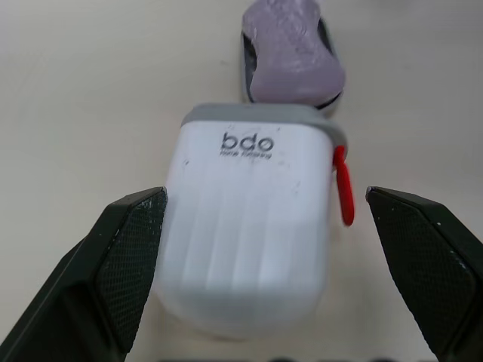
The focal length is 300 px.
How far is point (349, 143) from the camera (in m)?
0.135
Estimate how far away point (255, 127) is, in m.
0.102
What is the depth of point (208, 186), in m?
0.094
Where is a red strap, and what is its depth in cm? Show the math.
Position in the image: (344, 188)
Edge pixels: (337, 147), (350, 225)
Size in the image = √((350 − 337)² + (225 − 147)²) = 79 px
Physical size ≈ 2.9 cm
Distance = focal length × physical size / size in the image = 300 × 2.9 / 79 = 11.0 cm
